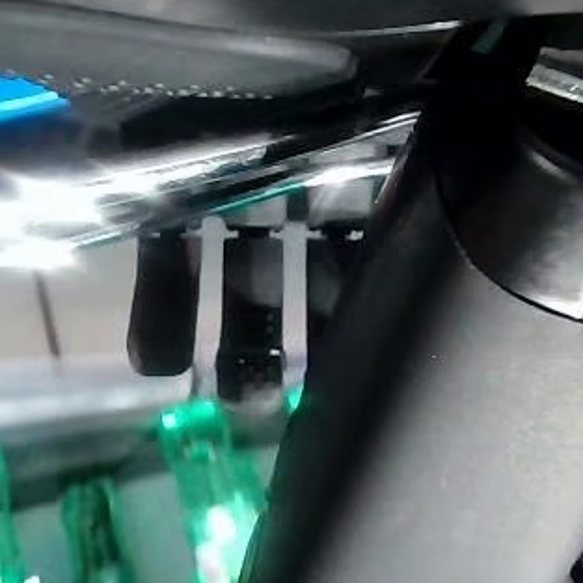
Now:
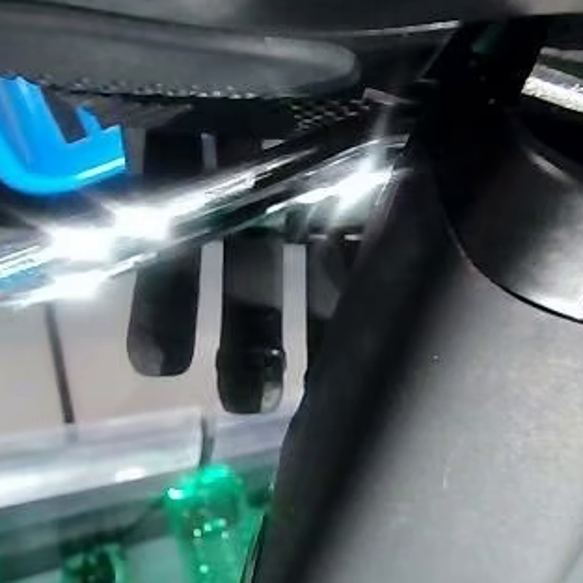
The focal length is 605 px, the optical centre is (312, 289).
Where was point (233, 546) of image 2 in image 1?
[219, 473]
